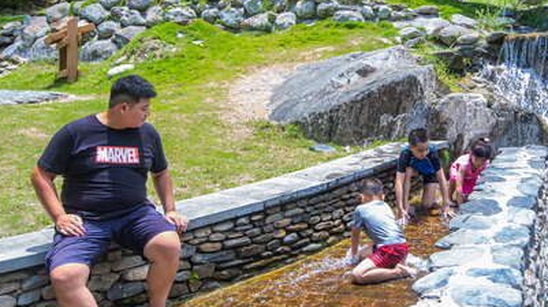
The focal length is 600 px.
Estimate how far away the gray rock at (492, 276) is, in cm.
319.7
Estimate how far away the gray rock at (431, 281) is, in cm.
320.9
